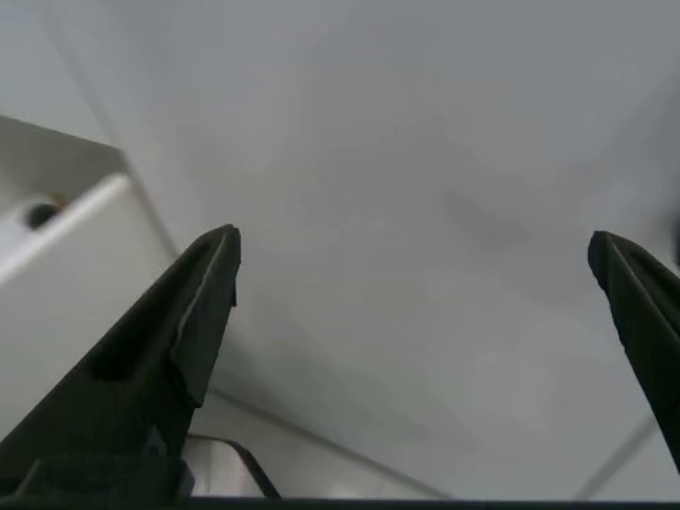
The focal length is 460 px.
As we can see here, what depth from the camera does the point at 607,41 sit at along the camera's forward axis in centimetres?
16.0

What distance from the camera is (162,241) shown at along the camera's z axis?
0.45 metres

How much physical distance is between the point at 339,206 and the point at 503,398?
0.20 meters

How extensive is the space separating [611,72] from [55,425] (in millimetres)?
193

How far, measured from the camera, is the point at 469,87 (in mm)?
197

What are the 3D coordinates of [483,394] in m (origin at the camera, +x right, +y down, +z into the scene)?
(0.114, 0.111, 0.358)

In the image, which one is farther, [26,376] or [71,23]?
[26,376]

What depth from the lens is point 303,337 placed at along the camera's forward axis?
447 millimetres

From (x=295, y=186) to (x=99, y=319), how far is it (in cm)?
24.5

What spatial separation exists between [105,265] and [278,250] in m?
0.16

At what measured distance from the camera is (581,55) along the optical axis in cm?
16.6

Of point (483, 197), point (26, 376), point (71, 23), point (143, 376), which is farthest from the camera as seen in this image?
point (26, 376)

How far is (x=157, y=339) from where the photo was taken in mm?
88

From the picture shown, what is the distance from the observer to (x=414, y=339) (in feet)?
1.16

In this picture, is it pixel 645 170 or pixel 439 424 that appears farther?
pixel 439 424

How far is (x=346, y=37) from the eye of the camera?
213mm

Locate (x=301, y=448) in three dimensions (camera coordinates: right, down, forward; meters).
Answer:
(-0.053, 0.272, 0.657)

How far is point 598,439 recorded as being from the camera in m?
0.32

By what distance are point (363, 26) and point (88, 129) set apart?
0.26 metres

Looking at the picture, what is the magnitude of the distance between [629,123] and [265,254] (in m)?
0.27

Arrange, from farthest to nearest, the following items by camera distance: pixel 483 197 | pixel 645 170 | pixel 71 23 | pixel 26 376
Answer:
pixel 26 376 → pixel 71 23 → pixel 483 197 → pixel 645 170

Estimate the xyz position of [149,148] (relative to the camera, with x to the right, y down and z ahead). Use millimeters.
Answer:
(-136, -77, 347)
